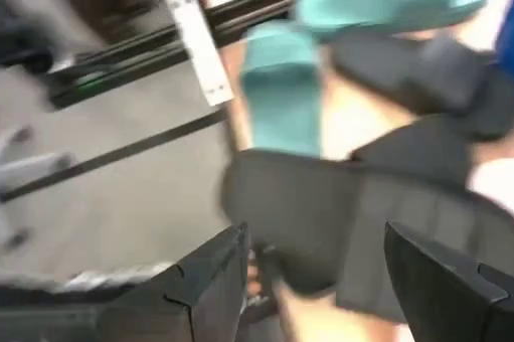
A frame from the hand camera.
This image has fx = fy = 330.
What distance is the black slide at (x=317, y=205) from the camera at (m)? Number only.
0.268
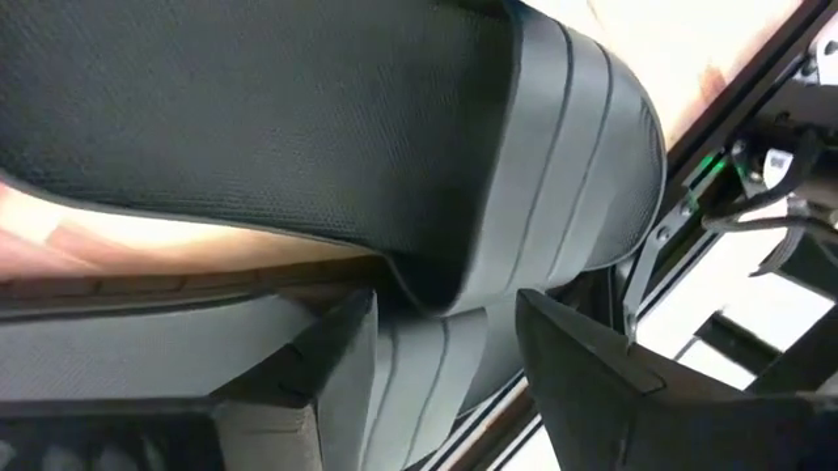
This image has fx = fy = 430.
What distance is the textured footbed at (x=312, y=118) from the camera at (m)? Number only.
0.141
